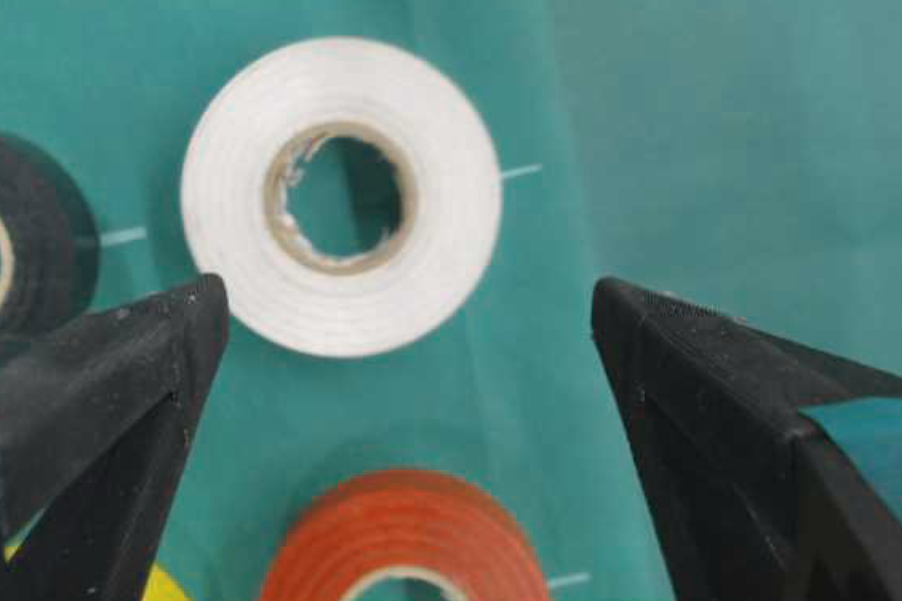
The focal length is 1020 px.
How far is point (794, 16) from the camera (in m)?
0.27
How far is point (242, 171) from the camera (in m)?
0.25
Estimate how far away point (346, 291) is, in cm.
25.1
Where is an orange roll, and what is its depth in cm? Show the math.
Position in the image: (407, 555)
Edge pixels: (285, 538), (526, 538)
Size in the image = 526 - 285 = 241 px
True size ≈ 6.1 cm
Distance from the camera = focal length · true size / size in the image = 1020 · 6.1 / 241 = 25.8 cm
